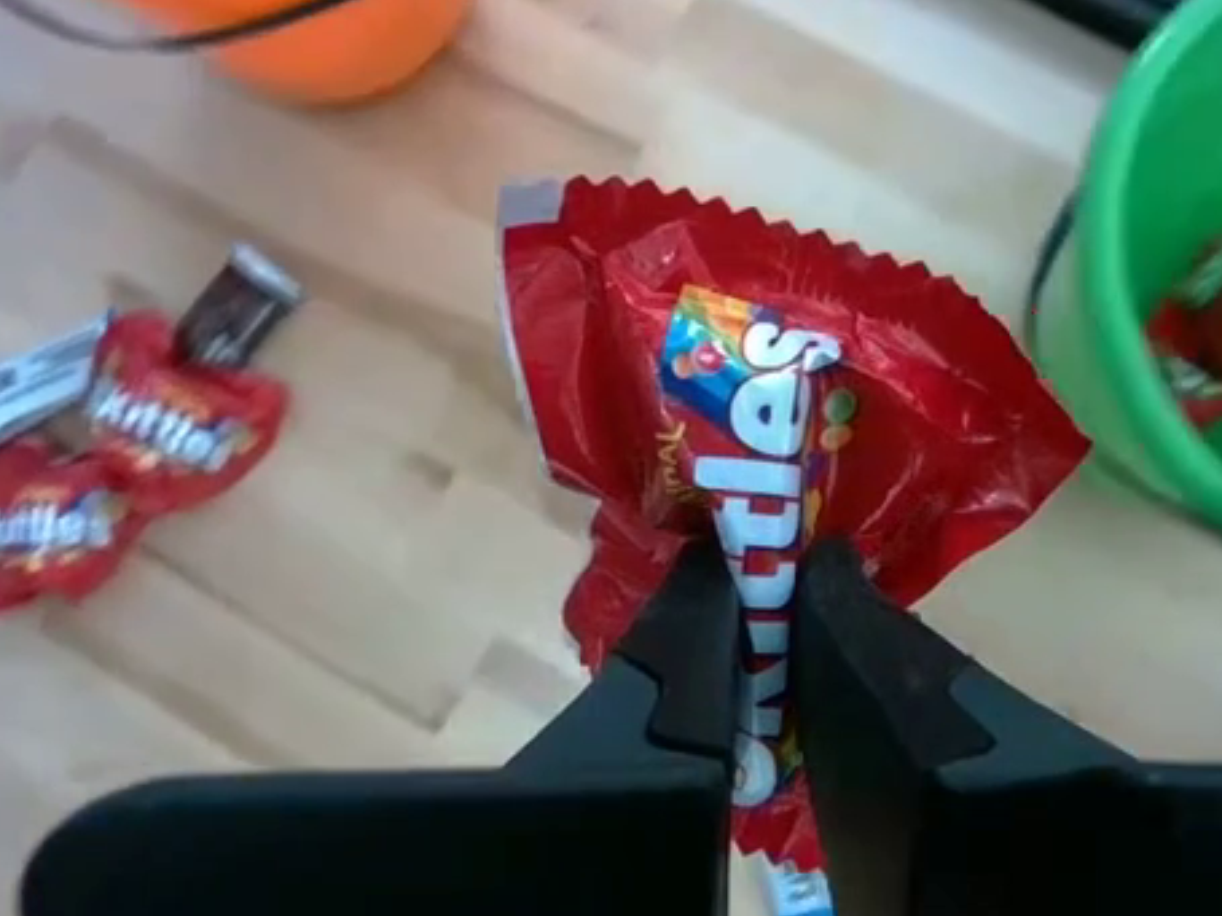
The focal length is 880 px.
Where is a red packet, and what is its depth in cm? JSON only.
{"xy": [55, 525], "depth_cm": 30.9}
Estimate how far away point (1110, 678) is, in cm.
31.6
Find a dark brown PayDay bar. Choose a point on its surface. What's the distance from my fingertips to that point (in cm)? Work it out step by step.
Where the fingertips would meet: pixel (789, 596), depth ≈ 10.9 cm
Dark brown PayDay bar: pixel (253, 294), depth ≈ 33.4 cm
Ahead = object depth − fingertip depth = 33.4 − 10.9 = 22.5 cm
Right of the fingertips ≈ -18.3 cm
Down from the fingertips ≈ -7.7 cm
Total distance = √(ahead² + right² + down²) = √(22.5² + (-18.3)² + (-7.7)²) = 30.0 cm
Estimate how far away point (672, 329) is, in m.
0.10
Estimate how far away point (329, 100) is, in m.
0.34
